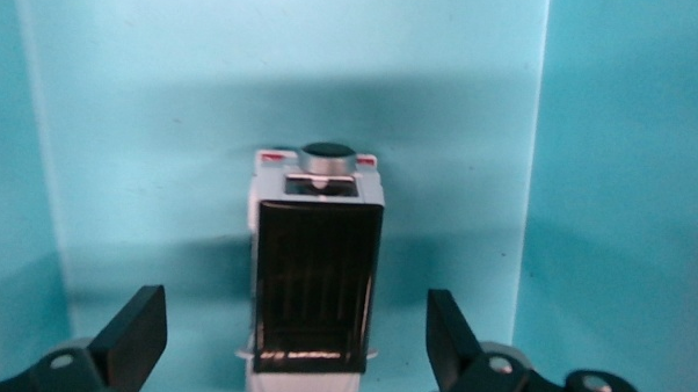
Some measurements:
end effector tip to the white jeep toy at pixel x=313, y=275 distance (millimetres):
15
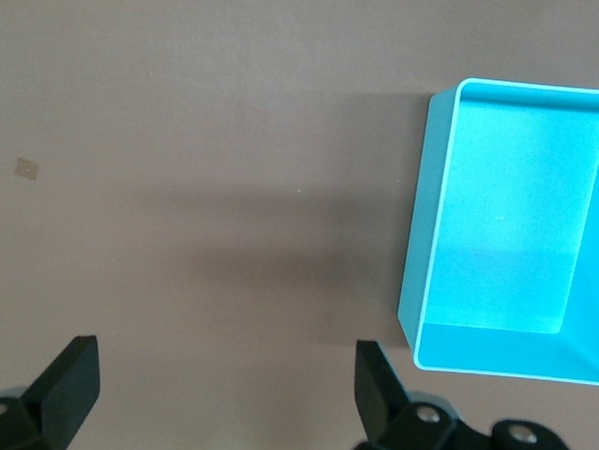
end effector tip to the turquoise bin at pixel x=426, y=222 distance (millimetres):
391
